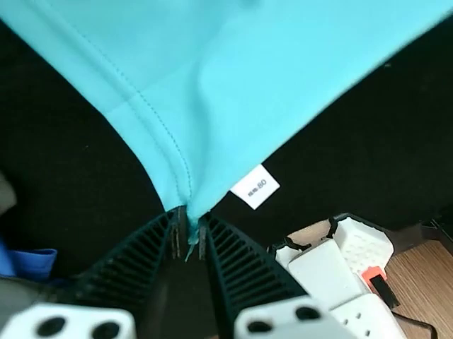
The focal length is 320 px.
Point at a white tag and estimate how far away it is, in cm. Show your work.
Pixel: (255, 186)
Opposite edges: (242, 199), (270, 175)
Apparent size = sqrt((270 - 242)^2 + (199 - 175)^2) = 37 px
Real size: about 2.6 cm
Distance from the camera = focal length * real size / apparent size = 320 * 2.6 / 37 = 22.5 cm
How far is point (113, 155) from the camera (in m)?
0.194
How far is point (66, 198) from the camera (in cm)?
20.7
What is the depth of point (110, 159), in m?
0.196
